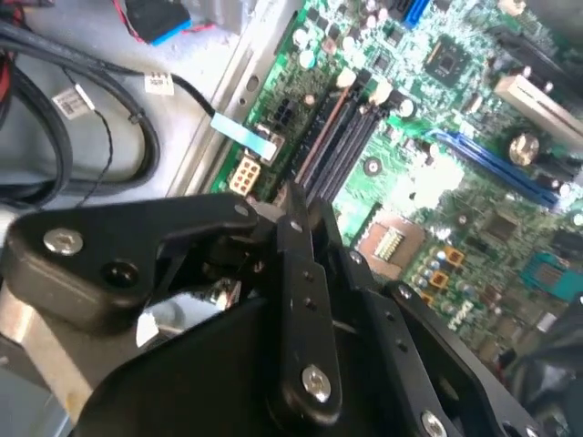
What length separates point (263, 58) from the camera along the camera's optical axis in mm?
202

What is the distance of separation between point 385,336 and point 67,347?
0.063m

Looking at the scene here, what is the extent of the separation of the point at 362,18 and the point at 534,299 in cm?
22.3

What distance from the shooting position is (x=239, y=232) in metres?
0.104

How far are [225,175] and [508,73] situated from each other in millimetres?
178

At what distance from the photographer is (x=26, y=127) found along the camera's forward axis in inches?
7.55

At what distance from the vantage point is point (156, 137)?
0.661 feet

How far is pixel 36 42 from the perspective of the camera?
15.3 cm

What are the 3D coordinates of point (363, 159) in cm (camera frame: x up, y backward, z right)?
(3.5, -21.7, 4.4)

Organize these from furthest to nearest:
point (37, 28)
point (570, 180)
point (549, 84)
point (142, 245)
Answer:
point (570, 180), point (549, 84), point (37, 28), point (142, 245)

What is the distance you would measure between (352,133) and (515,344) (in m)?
0.202

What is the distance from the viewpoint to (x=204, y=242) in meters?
0.097

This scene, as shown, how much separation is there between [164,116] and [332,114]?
96 millimetres

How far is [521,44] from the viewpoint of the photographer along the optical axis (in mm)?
199

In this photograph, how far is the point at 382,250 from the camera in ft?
0.777

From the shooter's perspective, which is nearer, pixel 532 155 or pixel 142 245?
pixel 142 245

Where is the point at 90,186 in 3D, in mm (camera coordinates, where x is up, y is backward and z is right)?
(18, -198, -111)

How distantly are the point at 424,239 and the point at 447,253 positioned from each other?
18 millimetres

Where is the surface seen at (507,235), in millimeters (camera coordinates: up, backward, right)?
(-12, -246, 150)

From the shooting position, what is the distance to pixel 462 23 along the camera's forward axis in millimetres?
200

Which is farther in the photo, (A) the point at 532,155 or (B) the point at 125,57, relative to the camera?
(A) the point at 532,155

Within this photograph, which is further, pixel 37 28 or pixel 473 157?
pixel 473 157

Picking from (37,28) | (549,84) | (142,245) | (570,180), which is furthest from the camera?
(570,180)
